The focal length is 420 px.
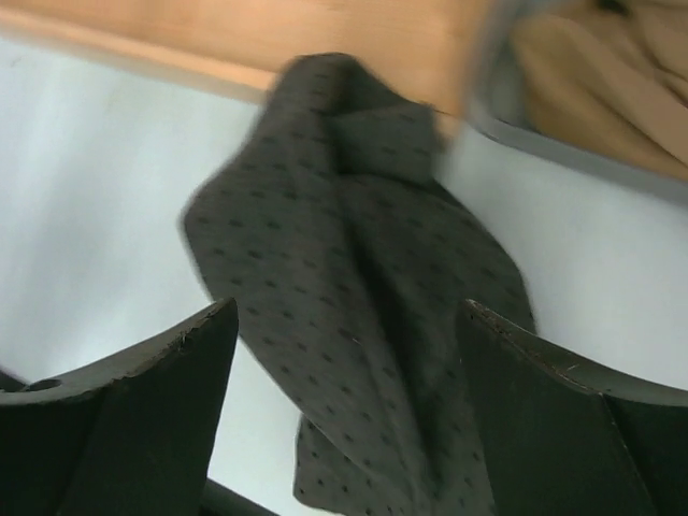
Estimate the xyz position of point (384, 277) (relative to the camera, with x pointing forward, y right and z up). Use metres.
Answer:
(0.284, 0.025, -0.015)

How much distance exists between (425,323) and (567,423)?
21.1 cm

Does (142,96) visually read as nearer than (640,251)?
No

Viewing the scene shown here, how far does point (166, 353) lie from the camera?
3.72 inches

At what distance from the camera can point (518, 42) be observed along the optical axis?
10.89 inches

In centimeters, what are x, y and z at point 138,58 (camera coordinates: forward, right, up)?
(36.6, -18.4, 17.3)

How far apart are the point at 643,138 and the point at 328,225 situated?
0.20 meters

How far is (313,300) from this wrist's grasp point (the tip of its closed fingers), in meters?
0.12

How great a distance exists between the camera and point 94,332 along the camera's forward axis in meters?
0.43

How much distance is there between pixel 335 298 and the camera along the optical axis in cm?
26.6

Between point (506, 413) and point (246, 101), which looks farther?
point (246, 101)

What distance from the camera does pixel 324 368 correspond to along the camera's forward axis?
271 millimetres

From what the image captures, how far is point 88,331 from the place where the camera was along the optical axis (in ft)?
1.41

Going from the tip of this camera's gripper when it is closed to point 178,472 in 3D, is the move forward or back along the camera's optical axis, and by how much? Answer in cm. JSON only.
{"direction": "back", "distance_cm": 5.1}

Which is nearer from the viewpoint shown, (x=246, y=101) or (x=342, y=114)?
(x=342, y=114)

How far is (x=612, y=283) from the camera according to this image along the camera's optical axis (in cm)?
31.4

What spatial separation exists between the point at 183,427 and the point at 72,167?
0.45m

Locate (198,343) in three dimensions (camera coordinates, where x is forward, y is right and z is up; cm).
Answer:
(11.1, -4.0, -2.3)

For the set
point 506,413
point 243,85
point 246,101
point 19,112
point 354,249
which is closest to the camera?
point 506,413

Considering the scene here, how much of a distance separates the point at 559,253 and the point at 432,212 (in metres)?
0.11

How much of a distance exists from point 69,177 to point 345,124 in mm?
329

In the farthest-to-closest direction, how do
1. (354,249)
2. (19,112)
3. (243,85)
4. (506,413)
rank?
1. (19,112)
2. (243,85)
3. (354,249)
4. (506,413)

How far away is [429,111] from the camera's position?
0.921 feet

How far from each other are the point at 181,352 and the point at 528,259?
0.960ft

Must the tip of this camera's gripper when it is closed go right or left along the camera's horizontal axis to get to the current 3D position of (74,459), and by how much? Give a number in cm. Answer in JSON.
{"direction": "left", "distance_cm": 4.0}

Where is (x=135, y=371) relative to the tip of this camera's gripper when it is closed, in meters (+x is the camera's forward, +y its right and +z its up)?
(-0.066, -0.041, -0.006)

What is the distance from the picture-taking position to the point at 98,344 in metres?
0.43
